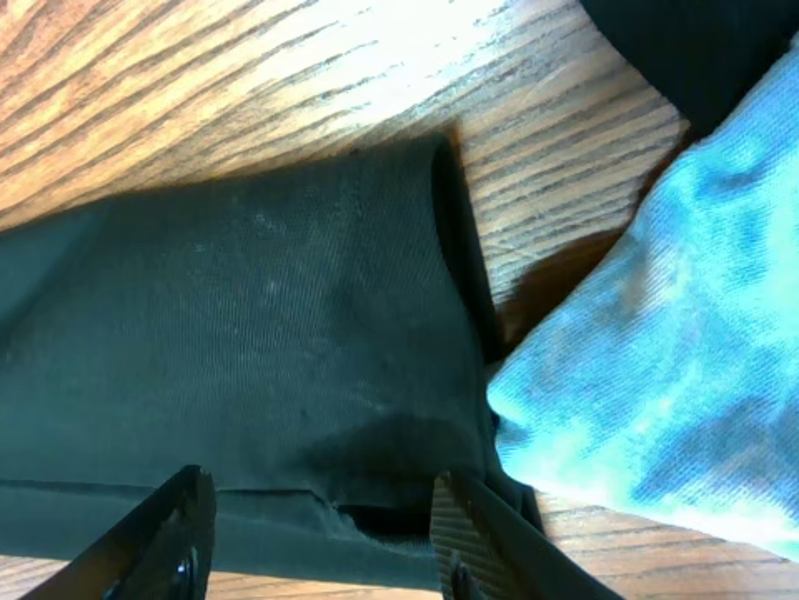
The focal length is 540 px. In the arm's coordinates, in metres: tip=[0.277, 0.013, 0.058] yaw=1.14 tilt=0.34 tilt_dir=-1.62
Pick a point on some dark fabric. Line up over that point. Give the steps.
Dark fabric: at (701, 47)
Spot straight below the gripper: (393, 312)
Error right in the picture ≈ 0.051 m
Error up in the picture ≈ 0.067 m
Picture right, in the arm's axes = (cos(yaw), sin(yaw)) = (cos(1.14), sin(1.14)) = (0.418, 0.909)
Picture up, in the arm's axes = (-sin(yaw), cos(yaw)) = (-0.909, 0.418)
Move = error right × picture right + error up × picture up = 0.051 × (0.418, 0.909) + 0.067 × (-0.909, 0.418) = (-0.040, 0.074) m
Target = tip + move = (0.277, 0.013) + (-0.040, 0.074) = (0.237, 0.087) m
Length of the move = √((-0.040)² + 0.074²) = 0.084 m
Lined up before the move (within 0.02 m)? 0.084 ≥ 0.02, so no
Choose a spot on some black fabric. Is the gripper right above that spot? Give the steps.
Black fabric: at (235, 325)
Spot straight below the gripper: (393, 312)
Error right in the picture ≈ -0.047 m
Error up in the picture ≈ -0.014 m
Picture right, in the arm's axes = (cos(yaw), sin(yaw)) = (cos(1.14), sin(1.14)) = (0.418, 0.909)
Picture up, in the arm's axes = (-sin(yaw), cos(yaw)) = (-0.909, 0.418)
Move = error right × picture right + error up × picture up = -0.047 × (0.418, 0.909) + (-0.014) × (-0.909, 0.418) = (-0.007, -0.049) m
Target = tip + move = (0.277, 0.013) + (-0.007, -0.049) = (0.270, -0.036) m
Length of the move = √((-0.007)² + (-0.049)²) = 0.049 m
Lined up (within 0.02 m)? 0.049 ≥ 0.02, so no
